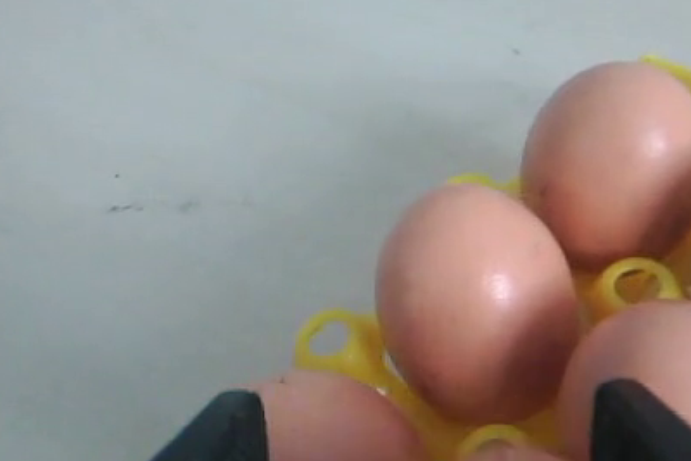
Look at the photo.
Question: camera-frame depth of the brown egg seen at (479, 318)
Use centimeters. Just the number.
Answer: 16.3

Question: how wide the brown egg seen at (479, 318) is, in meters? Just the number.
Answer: 0.041

